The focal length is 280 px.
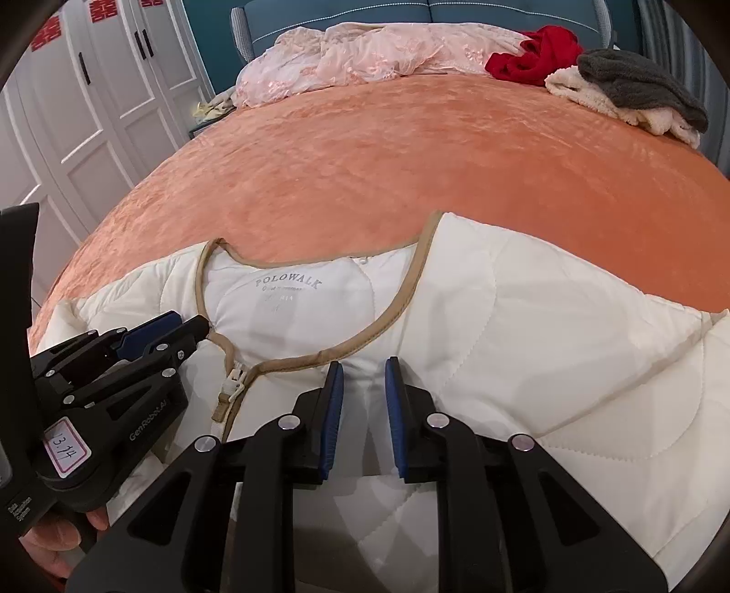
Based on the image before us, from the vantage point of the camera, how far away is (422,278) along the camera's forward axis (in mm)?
128

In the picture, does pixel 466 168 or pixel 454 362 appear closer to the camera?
pixel 454 362

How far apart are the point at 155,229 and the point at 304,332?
0.29 metres

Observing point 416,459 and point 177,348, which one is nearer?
point 416,459

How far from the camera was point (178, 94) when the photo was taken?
1038 mm

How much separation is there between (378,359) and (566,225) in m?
0.15

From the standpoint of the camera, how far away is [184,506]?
0.04 meters

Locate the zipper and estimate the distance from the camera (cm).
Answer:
(232, 388), 11.4 cm

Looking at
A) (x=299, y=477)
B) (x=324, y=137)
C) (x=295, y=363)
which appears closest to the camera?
(x=299, y=477)

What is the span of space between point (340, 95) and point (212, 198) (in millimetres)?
482

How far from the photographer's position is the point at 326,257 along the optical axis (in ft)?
0.54

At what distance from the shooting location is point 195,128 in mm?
1188

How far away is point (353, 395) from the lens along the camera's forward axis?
10.8 cm

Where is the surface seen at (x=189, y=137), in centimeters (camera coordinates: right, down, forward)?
(-105.0, -95.2, 123.1)

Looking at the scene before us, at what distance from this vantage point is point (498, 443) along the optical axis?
0.07 m

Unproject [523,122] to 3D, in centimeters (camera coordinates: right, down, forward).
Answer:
(21.3, -23.7, 28.1)

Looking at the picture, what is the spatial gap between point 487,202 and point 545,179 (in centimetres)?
7.4

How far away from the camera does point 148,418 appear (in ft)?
0.25
